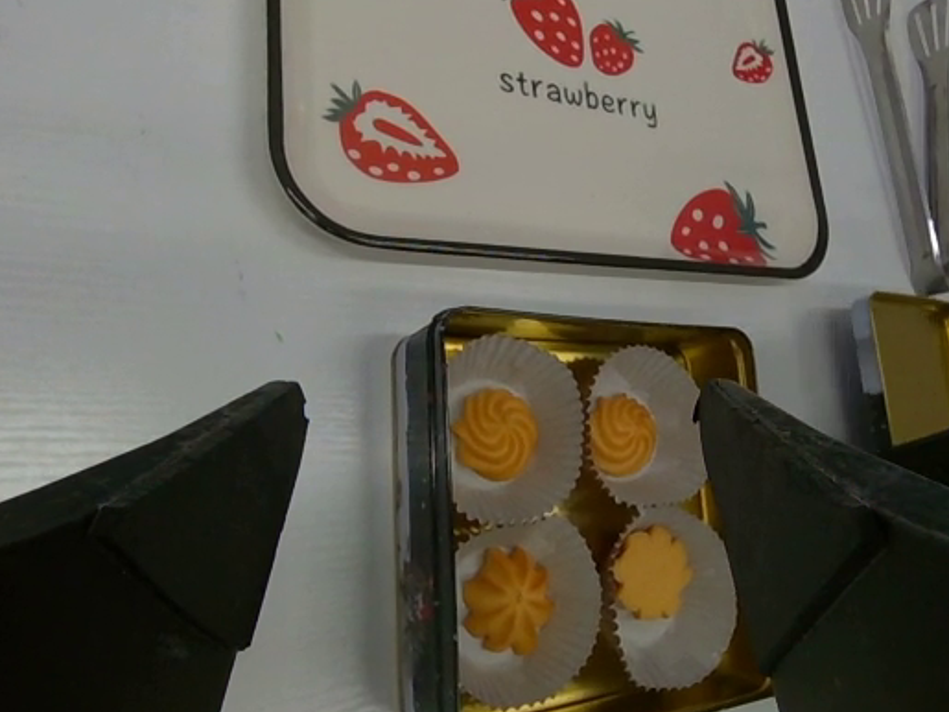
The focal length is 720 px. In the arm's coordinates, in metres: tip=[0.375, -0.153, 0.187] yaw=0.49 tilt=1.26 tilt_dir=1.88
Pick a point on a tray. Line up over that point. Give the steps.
Tray: pixel (443, 120)
Going straight down, the gripper lands at: (308, 475)
Error right in the image ≈ 0.048 m
Error up in the image ≈ 0.176 m
Image right, in the arm's axes = (cos(yaw), sin(yaw)) = (cos(0.49), sin(0.49)) = (0.882, 0.471)
Image up, in the arm's axes = (-sin(yaw), cos(yaw)) = (-0.471, 0.882)
Move = error right · image right + error up · image up = 0.048 · (0.882, 0.471) + 0.176 · (-0.471, 0.882) = (-0.041, 0.178) m
Target = tip + move = (0.375, -0.153) + (-0.041, 0.178) = (0.334, 0.025) m
Length of the move = √((-0.041)² + 0.178²) = 0.183 m
Already lined up (within 0.02 m)? 0.183 ≥ 0.02, so no
